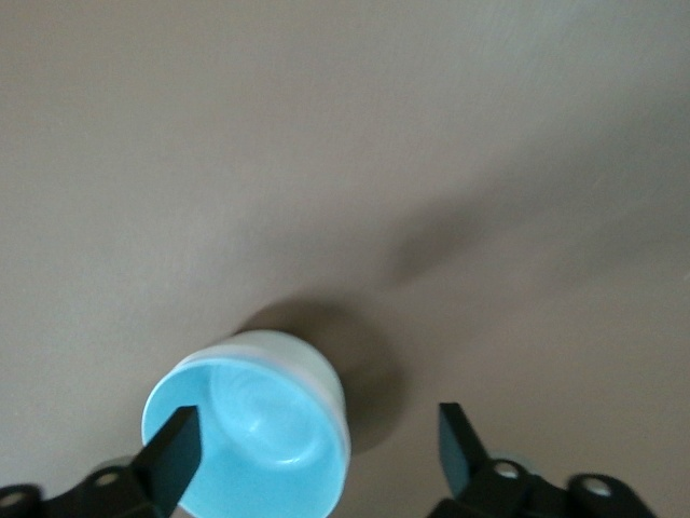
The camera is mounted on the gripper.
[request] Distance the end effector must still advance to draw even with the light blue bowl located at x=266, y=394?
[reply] 3.8 in
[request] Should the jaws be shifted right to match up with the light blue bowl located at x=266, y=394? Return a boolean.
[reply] false
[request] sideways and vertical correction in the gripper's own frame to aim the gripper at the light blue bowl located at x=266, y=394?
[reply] left: 1.6 in; down: 1.4 in
